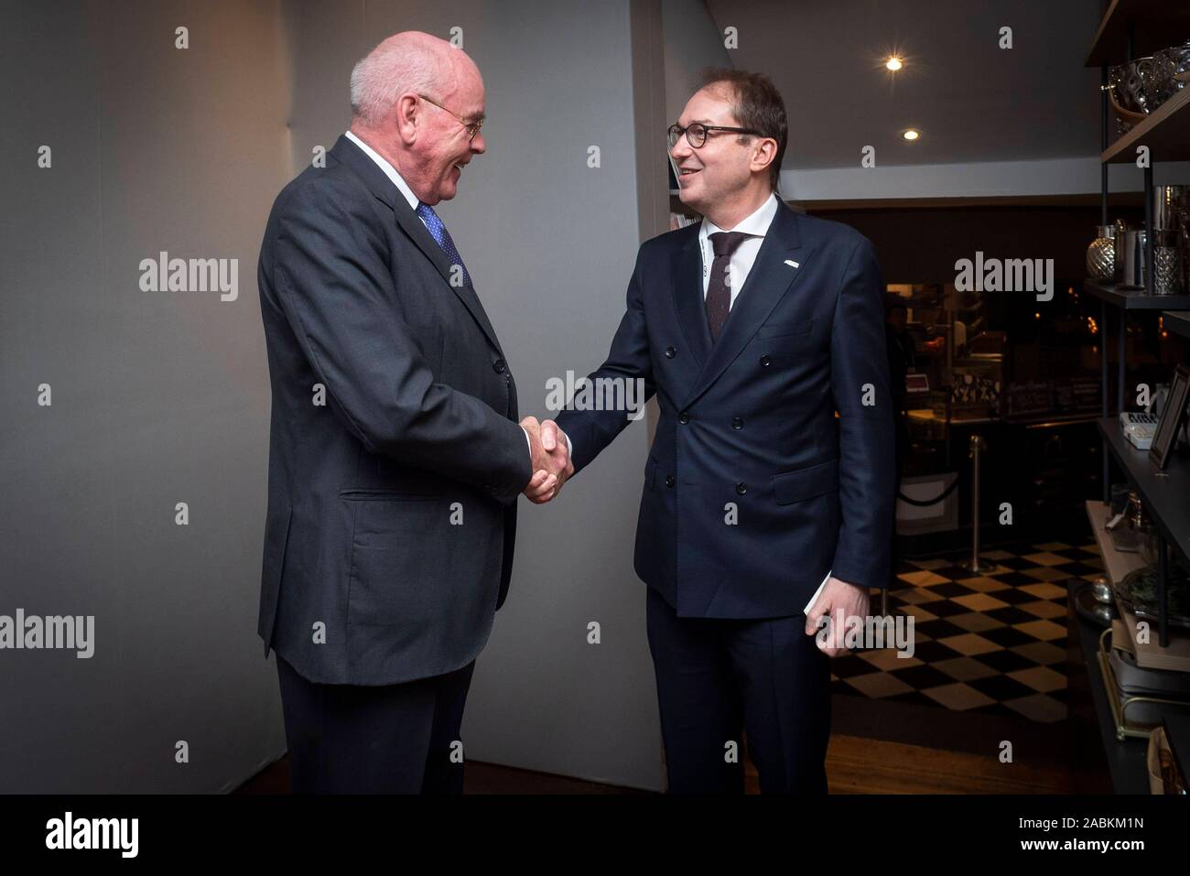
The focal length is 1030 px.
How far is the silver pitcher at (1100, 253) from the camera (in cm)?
318.4
